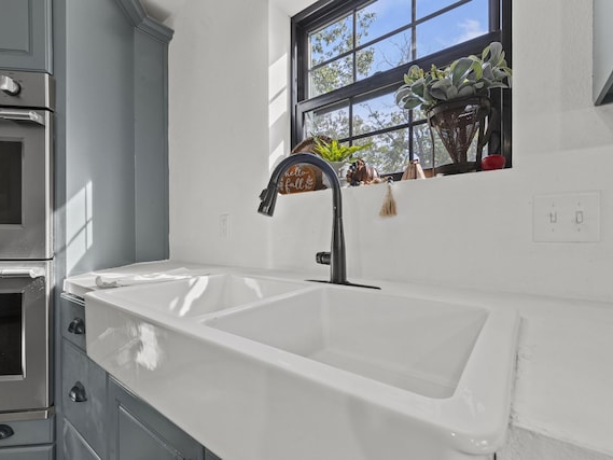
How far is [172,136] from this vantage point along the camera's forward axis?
1956mm

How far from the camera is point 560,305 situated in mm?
700

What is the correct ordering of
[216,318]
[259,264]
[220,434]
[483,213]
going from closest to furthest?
[220,434] < [216,318] < [483,213] < [259,264]

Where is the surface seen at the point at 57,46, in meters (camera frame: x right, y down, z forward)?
(-0.99, -0.73, 1.28)

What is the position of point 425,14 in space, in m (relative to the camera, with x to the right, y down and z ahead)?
(0.46, -0.83, 1.26)

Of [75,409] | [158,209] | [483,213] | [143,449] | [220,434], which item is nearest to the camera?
[220,434]

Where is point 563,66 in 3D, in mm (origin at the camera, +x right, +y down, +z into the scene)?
(616, -393, 783)

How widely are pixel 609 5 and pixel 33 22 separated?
5.87ft

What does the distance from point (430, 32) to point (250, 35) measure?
2.67ft

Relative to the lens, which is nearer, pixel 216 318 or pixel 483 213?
pixel 216 318

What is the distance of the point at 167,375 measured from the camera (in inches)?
19.4

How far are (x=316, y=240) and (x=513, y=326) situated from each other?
2.62 feet

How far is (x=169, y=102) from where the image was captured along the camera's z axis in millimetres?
1978

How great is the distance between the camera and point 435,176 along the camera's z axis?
1.06 meters

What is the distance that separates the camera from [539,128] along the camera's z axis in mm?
813

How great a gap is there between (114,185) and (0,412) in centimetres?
102

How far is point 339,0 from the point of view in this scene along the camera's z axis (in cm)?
147

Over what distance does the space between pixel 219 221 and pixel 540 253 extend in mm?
1328

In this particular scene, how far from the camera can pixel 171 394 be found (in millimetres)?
479

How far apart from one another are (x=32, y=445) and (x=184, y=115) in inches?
64.5

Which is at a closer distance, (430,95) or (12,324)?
(430,95)

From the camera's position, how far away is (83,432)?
1016 mm

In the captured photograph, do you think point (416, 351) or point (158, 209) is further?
point (158, 209)
